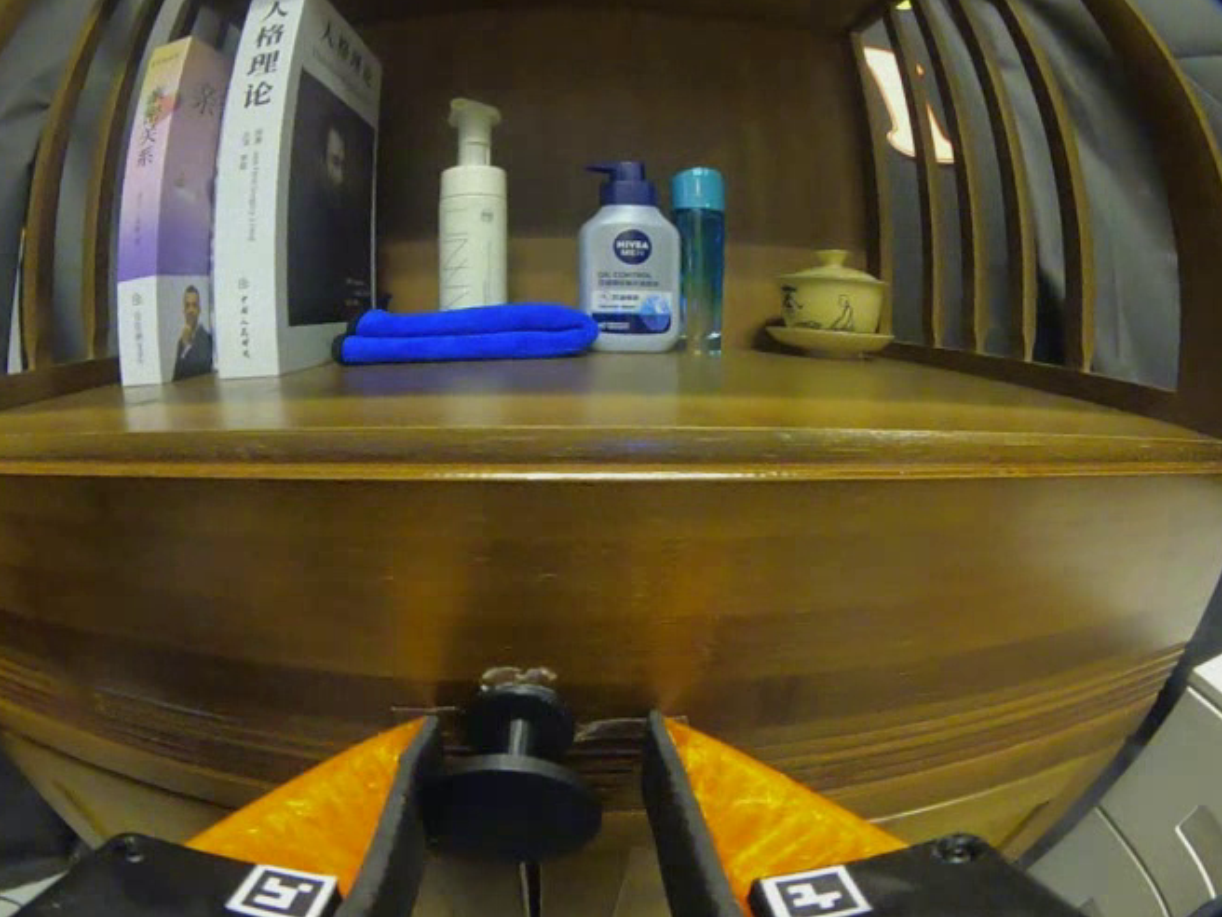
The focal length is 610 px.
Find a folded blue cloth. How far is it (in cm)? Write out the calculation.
Location: (466, 336)
Opposite edges: (342, 338), (597, 328)
Size in pixels = √((597 − 342)² + (338 − 328)²) = 255 px
Real size ≈ 13.4 cm
Distance from the camera = focal length × real size / size in pixels = 610 × 13.4 / 255 = 32.1 cm
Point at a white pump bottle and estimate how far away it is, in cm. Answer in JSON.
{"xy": [470, 209], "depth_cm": 33.9}
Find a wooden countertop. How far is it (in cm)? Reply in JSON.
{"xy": [561, 416], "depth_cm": 14.3}
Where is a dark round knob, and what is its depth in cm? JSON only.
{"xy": [516, 781], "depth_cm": 10.7}
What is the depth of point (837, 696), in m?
0.141
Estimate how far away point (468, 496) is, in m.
0.126
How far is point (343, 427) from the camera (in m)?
0.133
